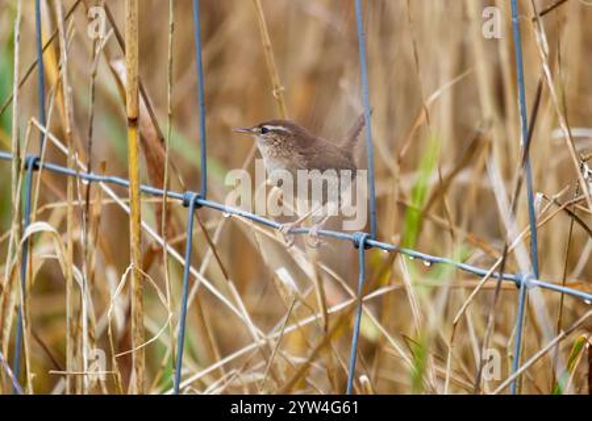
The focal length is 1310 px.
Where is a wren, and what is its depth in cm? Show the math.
Position in the image: (309, 159)
Edges: (261, 123), (342, 191)
Size in pixels = √((342 − 261)² + (191 − 123)²) = 106 px
True size ≈ 6.8 cm
Distance = focal length × true size ÷ size in pixels = 1310 × 6.8 ÷ 106 = 84.0 cm
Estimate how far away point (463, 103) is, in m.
1.066
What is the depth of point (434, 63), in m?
0.968
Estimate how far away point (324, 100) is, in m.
1.074
